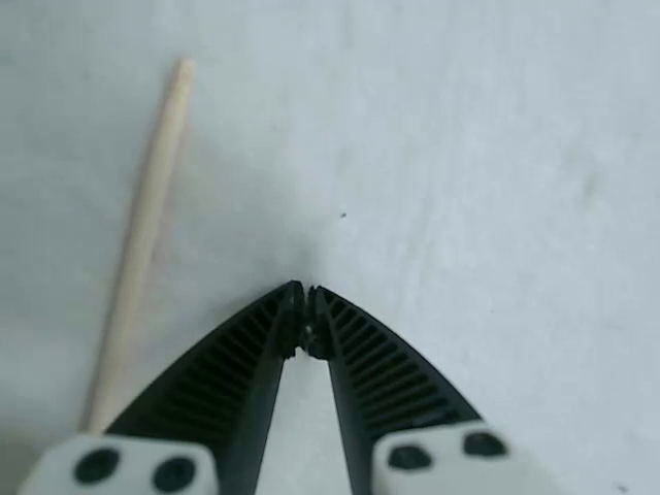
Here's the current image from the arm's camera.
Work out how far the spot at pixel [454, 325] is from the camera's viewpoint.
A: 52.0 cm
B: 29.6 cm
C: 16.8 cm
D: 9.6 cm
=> C
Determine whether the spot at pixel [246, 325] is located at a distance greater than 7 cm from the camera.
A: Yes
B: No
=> A
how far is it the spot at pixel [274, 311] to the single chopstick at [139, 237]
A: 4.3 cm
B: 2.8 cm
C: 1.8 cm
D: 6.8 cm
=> A
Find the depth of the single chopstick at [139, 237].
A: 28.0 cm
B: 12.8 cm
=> B
